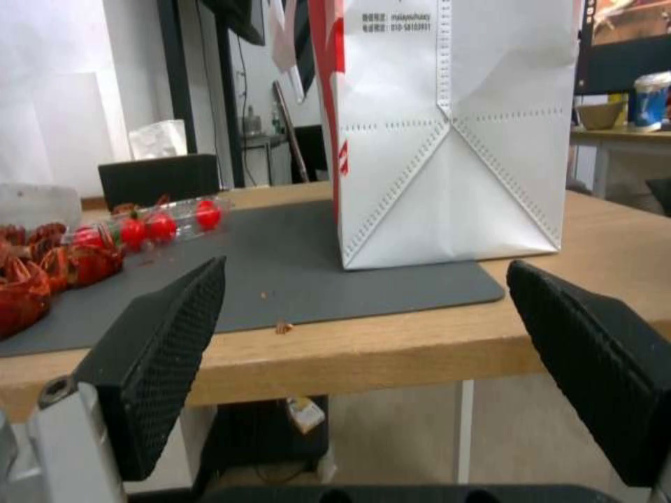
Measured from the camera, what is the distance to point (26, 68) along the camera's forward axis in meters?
0.782

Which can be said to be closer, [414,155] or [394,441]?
[414,155]

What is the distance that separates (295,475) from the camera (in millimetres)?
1149

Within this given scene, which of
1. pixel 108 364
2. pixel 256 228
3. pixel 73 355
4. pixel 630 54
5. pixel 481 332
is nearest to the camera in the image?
pixel 108 364

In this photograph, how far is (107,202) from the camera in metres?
0.737

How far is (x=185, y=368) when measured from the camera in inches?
3.62

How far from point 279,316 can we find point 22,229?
17.30 inches

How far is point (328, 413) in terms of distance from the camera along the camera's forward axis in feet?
4.541

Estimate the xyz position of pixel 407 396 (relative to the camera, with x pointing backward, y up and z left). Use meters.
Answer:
(-1.432, -0.451, -0.298)

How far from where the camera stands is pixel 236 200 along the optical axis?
0.706m

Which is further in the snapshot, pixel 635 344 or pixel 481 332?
pixel 481 332

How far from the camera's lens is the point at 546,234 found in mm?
300

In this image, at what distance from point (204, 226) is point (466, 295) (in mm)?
381

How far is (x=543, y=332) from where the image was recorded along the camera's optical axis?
0.333 ft

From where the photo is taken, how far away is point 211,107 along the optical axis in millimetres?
1207

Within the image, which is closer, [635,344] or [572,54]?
[635,344]

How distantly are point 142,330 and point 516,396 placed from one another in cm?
153.0

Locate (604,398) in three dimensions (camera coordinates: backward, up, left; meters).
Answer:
(-0.079, -0.025, -0.063)

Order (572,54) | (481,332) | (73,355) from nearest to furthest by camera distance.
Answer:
1. (481,332)
2. (73,355)
3. (572,54)

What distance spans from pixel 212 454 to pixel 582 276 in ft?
3.988

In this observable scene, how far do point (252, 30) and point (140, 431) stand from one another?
149.6 centimetres

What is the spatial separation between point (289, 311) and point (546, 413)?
135.7 centimetres

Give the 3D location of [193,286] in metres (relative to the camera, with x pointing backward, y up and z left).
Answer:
(-0.097, -0.007, 0.041)
